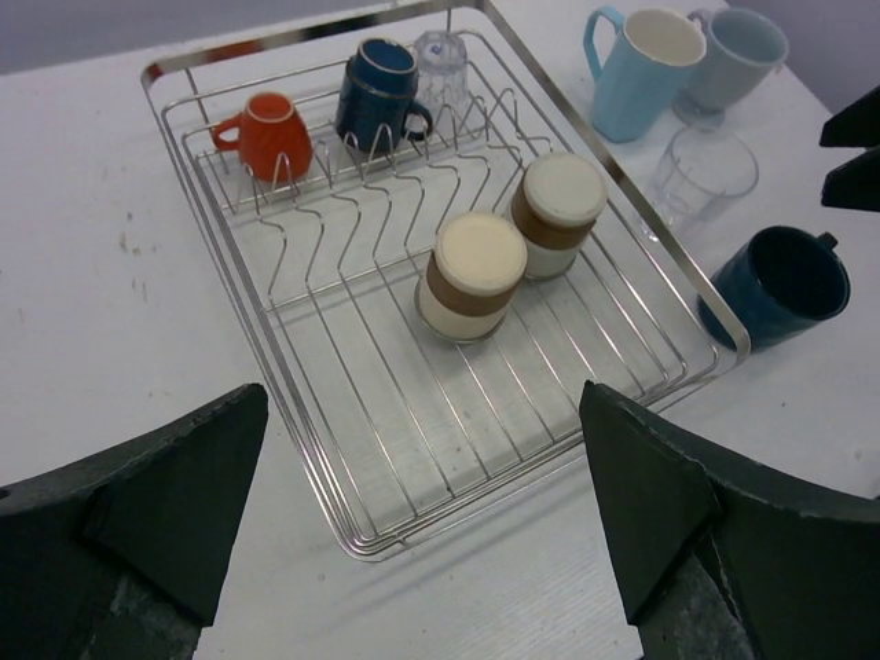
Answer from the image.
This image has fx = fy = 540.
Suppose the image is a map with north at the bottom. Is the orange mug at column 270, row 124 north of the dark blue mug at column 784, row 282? no
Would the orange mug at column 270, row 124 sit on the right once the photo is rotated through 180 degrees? yes
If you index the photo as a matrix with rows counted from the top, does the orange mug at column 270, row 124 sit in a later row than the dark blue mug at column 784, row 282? no
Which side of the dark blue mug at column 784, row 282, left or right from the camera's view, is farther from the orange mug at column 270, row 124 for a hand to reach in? right
